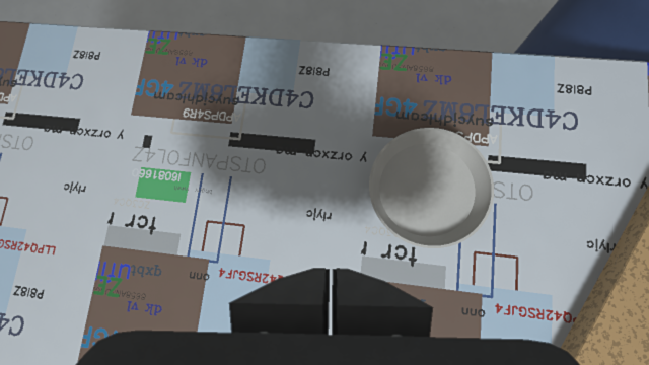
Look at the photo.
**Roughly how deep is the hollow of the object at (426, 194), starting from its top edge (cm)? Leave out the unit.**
1

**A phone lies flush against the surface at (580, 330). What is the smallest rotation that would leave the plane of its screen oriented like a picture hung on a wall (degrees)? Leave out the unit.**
0

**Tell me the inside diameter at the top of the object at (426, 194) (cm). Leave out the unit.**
6

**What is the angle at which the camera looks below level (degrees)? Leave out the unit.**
79

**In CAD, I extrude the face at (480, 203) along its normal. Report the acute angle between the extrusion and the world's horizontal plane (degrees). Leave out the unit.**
29

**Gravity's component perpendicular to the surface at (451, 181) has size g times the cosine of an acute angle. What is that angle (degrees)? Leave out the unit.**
0

